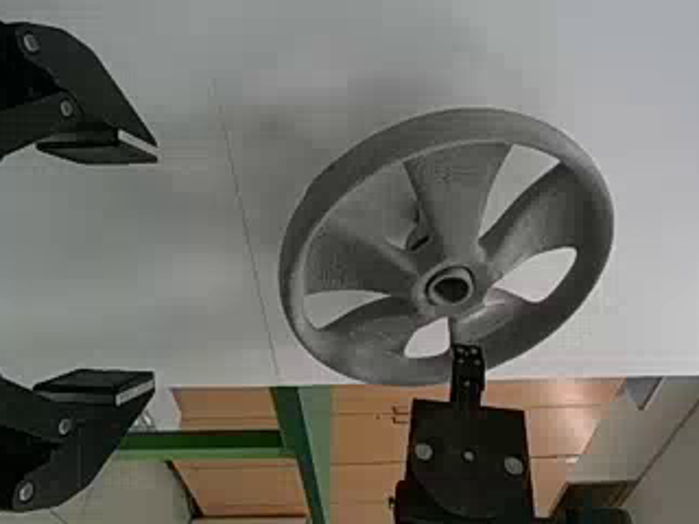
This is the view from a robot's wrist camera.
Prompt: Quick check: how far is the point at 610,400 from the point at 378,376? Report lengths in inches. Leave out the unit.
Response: 57

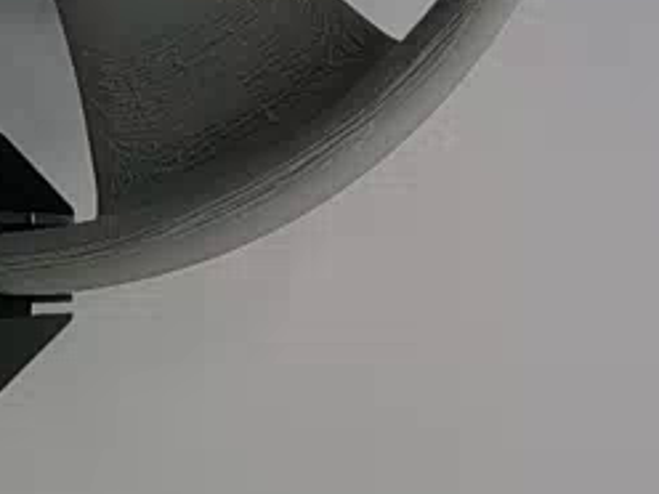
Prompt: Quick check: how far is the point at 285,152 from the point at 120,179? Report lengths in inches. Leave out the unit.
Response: 2

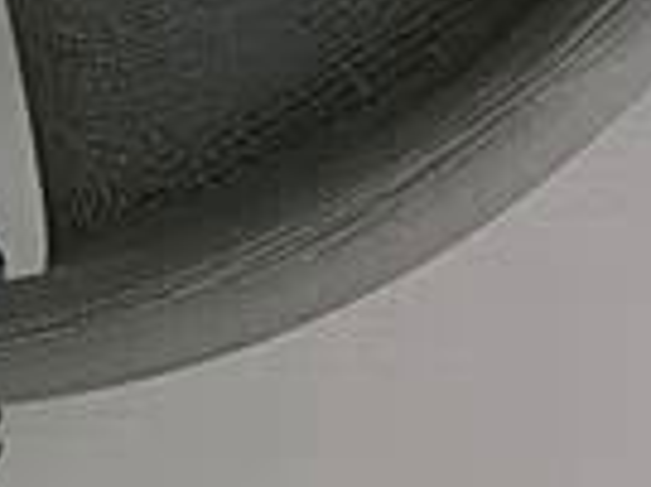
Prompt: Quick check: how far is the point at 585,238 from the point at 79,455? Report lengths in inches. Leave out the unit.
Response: 8

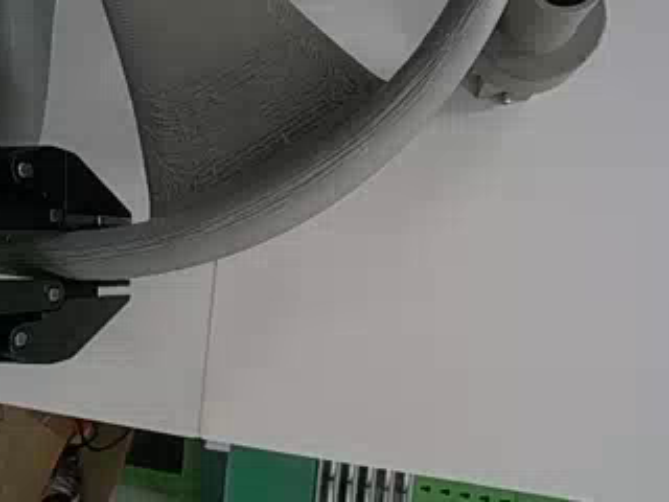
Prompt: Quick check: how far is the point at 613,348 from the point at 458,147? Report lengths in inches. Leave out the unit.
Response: 7

